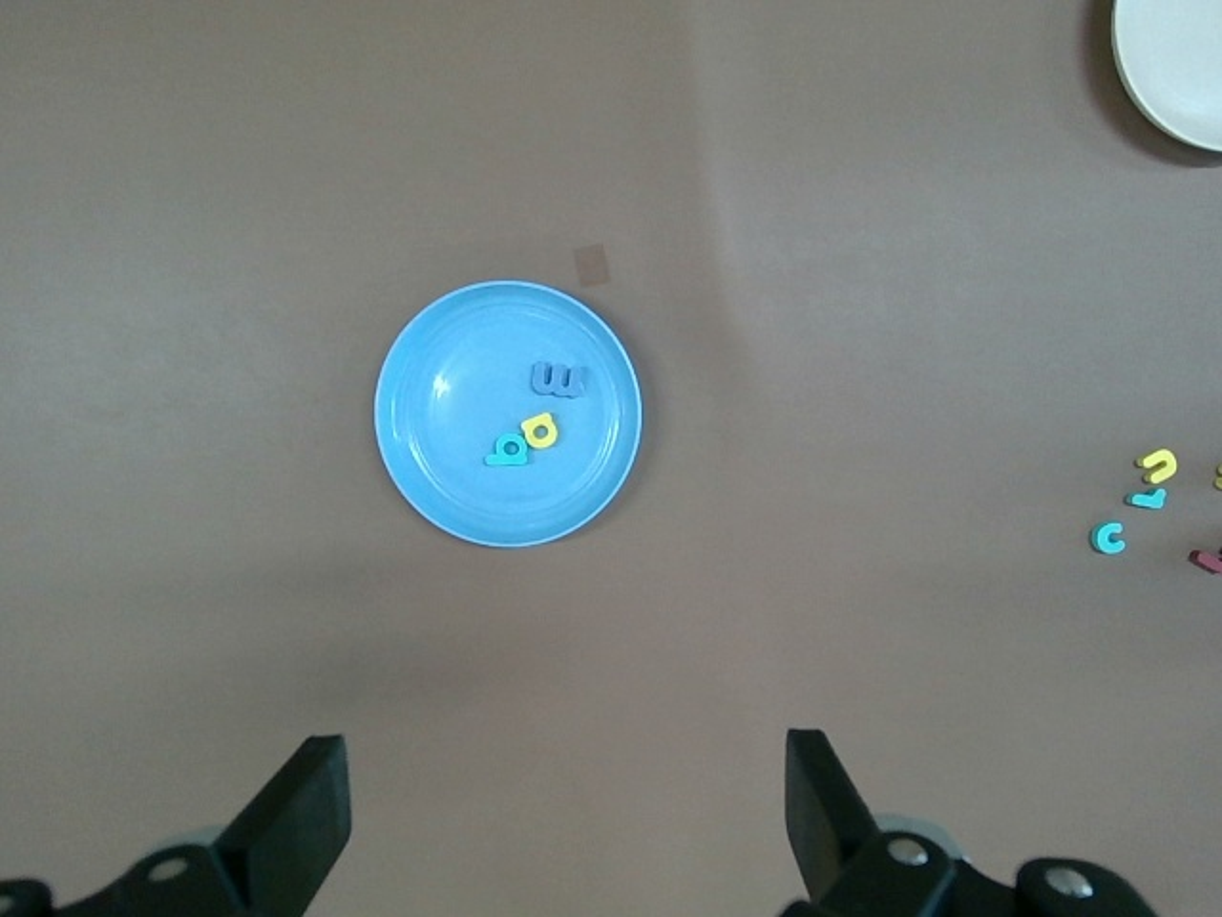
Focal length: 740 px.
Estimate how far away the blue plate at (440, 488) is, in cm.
55.0
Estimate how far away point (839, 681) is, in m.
0.597
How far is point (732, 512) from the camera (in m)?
0.583
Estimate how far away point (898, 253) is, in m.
0.566
